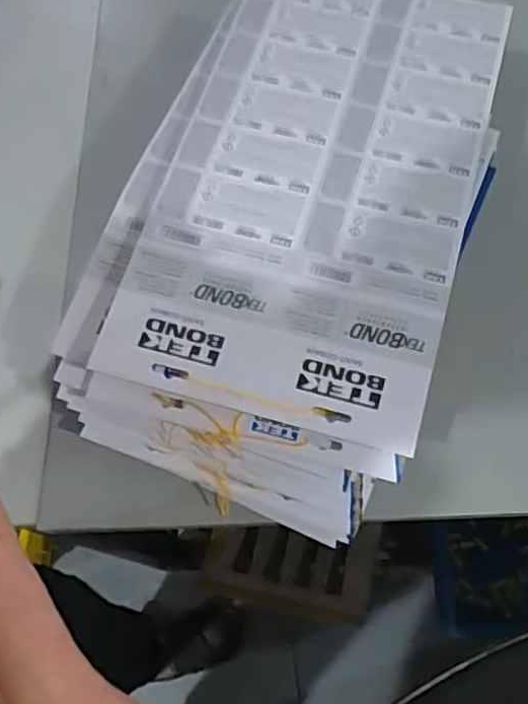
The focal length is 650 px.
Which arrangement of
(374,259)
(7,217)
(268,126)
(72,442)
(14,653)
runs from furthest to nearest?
1. (7,217)
2. (72,442)
3. (268,126)
4. (374,259)
5. (14,653)

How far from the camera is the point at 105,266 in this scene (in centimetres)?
52.7

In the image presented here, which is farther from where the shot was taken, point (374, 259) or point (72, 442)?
point (72, 442)

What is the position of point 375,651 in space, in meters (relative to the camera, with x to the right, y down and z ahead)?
(0.207, 0.552, 1.184)

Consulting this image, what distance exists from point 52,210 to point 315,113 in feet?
1.383

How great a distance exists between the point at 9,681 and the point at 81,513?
0.237m

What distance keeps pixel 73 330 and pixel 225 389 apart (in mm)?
140

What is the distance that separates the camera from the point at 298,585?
82.7 cm

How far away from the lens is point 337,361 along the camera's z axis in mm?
454

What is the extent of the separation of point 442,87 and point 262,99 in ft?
0.488

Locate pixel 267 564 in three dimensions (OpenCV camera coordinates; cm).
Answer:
(0.5, 27.0, 82.8)

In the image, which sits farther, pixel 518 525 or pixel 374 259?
pixel 518 525

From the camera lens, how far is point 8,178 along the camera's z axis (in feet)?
2.657

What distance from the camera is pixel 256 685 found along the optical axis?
1.169 metres

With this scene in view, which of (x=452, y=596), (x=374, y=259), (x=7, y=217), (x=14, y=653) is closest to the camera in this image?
(x=14, y=653)

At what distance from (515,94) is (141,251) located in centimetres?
42.9

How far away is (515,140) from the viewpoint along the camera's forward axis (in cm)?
65.9

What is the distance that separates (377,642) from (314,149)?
0.987 metres

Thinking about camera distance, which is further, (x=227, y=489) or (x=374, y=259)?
(x=227, y=489)

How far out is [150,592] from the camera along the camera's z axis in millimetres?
1236

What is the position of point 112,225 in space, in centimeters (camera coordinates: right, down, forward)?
(-12.0, -10.1, 53.1)

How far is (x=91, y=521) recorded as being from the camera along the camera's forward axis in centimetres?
55.8

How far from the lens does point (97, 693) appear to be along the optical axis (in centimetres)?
32.7
